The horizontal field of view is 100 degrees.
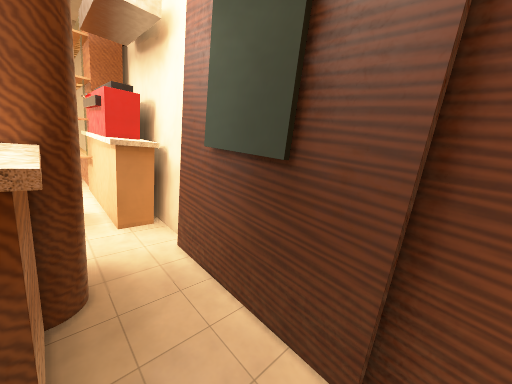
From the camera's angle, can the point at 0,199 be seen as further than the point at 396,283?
No

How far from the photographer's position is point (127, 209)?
2206 millimetres

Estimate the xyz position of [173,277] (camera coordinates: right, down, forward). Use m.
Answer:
(-0.598, 0.619, 1.560)

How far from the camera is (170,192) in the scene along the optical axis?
2285 mm

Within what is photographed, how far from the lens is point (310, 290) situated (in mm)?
1001

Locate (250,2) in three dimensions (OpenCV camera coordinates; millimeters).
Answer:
(-27, -942, 1071)

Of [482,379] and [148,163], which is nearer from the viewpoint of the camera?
[482,379]

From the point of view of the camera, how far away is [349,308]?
0.87 m

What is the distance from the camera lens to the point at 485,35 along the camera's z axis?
0.62m

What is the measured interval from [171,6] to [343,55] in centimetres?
198.4

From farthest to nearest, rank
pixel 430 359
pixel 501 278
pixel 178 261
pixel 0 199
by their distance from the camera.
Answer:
pixel 178 261 → pixel 430 359 → pixel 501 278 → pixel 0 199

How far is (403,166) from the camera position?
708 mm

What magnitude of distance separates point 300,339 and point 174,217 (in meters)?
1.67

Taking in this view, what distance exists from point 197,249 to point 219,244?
13.14 inches

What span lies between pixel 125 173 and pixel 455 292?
96.41 inches

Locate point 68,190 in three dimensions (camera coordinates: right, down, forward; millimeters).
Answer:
(-898, -7, 1031)

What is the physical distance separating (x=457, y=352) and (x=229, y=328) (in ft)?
3.18

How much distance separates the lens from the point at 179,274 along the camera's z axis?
1.60 metres

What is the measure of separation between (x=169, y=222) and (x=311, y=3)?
86.25 inches

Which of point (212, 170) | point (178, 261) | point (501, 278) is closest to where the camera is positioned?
point (501, 278)

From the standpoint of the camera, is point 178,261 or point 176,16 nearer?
point 178,261

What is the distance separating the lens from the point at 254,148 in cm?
112.5

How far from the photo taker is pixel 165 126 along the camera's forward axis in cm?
225.4
